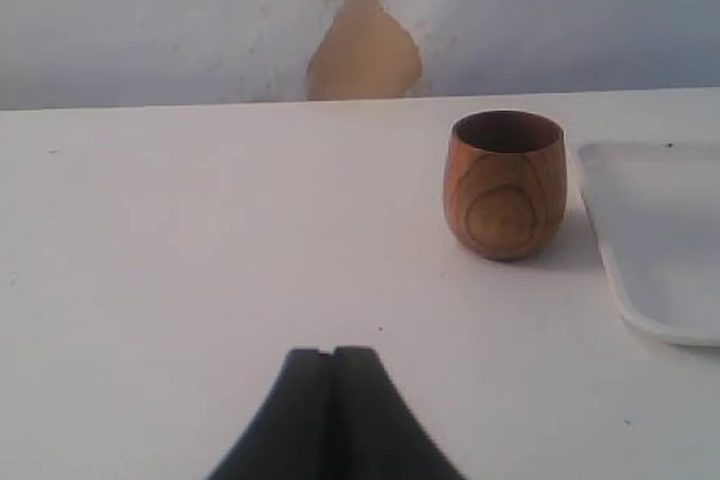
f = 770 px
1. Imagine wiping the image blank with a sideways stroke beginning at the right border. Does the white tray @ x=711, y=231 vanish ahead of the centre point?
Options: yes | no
yes
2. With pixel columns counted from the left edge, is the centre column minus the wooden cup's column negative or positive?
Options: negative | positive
negative
